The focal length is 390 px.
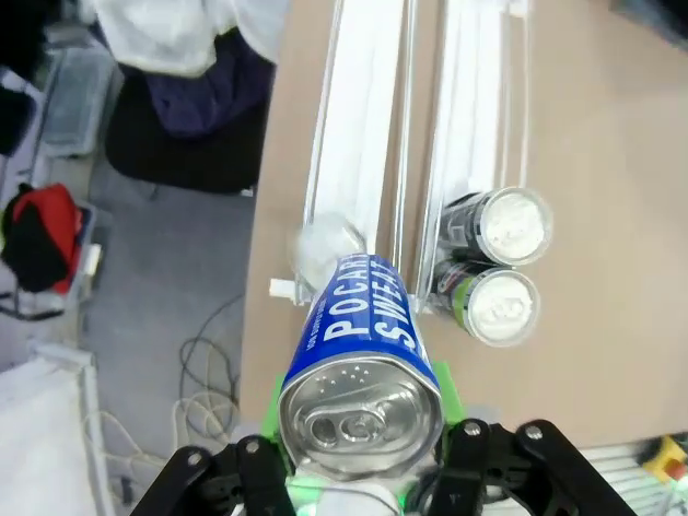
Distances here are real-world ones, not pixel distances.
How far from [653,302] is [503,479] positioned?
0.480 m

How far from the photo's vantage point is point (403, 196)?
39.6cm

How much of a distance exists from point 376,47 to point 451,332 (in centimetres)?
31.8

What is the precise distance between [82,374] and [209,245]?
78.7cm

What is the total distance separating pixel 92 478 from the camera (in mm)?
1311

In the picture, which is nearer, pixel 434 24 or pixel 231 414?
pixel 434 24

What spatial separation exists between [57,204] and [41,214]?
0.069 metres

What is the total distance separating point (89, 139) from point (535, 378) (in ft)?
4.833

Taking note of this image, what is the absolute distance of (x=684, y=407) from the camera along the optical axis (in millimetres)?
412

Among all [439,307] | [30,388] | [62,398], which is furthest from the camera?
[62,398]

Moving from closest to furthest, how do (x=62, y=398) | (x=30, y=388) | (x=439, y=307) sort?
(x=439, y=307), (x=30, y=388), (x=62, y=398)

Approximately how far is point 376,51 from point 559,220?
10.77 inches

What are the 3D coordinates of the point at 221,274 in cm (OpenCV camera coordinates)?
(-43.2, 5.7, 134.6)

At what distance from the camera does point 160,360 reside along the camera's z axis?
1.346 m

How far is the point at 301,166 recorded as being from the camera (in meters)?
0.396

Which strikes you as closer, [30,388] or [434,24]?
[434,24]

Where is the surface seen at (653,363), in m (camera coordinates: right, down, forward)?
(0.423, 0.139, 0.409)

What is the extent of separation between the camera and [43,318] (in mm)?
1241

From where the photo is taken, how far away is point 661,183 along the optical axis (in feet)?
1.303

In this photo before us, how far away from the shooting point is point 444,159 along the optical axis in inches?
15.42

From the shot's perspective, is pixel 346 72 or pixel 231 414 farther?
pixel 231 414

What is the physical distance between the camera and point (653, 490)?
55.5 centimetres

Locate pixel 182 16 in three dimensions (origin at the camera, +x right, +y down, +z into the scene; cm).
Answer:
(-35.9, -53.7, 71.4)
